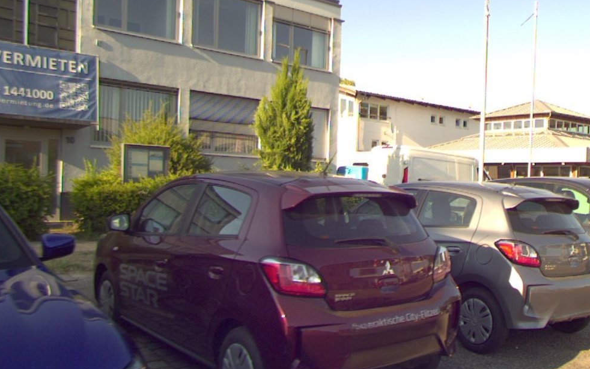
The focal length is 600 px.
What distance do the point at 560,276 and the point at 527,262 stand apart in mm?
311

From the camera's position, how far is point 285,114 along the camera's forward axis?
15.8 m

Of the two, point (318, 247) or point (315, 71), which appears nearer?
point (318, 247)

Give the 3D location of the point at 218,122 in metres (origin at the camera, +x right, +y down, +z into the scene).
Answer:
(-2.37, -1.86, 19.29)

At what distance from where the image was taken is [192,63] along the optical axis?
1863 cm

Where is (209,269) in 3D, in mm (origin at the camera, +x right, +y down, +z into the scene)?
(-554, 541, 4011)

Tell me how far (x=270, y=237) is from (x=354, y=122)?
41.2m

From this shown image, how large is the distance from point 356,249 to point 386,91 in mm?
42796

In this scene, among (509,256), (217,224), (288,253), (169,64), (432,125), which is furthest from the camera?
(432,125)

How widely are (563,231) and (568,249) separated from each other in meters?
0.21

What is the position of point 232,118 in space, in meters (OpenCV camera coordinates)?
(-1.94, -2.04, 19.58)

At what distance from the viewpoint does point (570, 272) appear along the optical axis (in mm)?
5105

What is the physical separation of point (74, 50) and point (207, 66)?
12.4 feet

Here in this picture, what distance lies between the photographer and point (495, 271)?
4.98 m

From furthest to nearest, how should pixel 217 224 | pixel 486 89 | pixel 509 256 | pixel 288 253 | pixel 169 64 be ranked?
1. pixel 486 89
2. pixel 169 64
3. pixel 509 256
4. pixel 217 224
5. pixel 288 253

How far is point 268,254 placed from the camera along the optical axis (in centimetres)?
346

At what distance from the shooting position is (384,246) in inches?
146

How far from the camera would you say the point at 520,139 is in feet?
124

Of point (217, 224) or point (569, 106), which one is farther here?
point (569, 106)

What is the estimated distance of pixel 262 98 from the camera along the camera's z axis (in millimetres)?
16170

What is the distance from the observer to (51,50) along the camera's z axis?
16.5 m

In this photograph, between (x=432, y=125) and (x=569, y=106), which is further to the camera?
(x=432, y=125)

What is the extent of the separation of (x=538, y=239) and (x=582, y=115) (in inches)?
1588
